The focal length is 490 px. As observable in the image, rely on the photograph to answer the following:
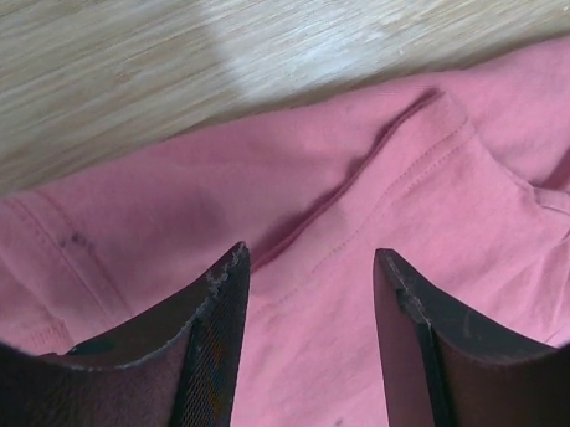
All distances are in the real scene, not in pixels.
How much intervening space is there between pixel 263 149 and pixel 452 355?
10.7 cm

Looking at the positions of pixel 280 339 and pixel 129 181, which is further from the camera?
pixel 280 339

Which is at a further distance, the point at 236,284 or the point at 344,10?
the point at 344,10

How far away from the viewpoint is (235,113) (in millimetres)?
161

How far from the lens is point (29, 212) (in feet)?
0.445

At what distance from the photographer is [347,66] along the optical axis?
0.168m

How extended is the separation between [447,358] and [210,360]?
0.044 meters

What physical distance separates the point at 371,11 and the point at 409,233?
83 millimetres

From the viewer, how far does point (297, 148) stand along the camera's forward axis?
0.161 metres

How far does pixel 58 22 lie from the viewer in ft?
0.441

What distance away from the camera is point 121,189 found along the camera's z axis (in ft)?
0.479

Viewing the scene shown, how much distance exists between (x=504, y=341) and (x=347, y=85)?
0.391 ft

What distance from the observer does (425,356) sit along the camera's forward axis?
7.5 centimetres

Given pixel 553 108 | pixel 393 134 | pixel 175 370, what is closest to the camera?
pixel 175 370

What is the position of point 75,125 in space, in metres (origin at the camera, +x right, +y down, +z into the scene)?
(-0.061, -0.026, 0.146)

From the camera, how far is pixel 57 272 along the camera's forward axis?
143mm

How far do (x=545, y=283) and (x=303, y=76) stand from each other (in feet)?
0.579

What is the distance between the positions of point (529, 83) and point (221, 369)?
0.166 m

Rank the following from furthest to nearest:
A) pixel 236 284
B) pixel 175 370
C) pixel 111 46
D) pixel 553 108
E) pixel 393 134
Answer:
pixel 553 108 → pixel 393 134 → pixel 111 46 → pixel 236 284 → pixel 175 370

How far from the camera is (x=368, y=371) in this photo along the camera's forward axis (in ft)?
0.687

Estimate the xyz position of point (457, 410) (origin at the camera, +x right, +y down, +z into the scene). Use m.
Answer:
(0.022, 0.025, 0.060)

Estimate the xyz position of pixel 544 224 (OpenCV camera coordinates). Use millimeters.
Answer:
(113, 5, 204)

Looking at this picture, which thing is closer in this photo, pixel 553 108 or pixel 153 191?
pixel 153 191
